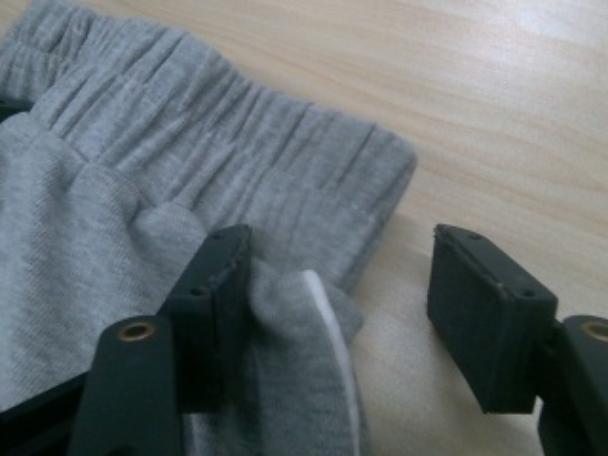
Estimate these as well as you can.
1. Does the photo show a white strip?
Yes
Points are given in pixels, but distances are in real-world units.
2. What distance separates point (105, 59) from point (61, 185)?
About 5.2 centimetres apart.
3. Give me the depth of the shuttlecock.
The camera can't see the shuttlecock from here.
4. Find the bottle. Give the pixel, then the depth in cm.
This image doesn't seem to have a bottle in it.
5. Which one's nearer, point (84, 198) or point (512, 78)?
Pretty sure it's point (84, 198).
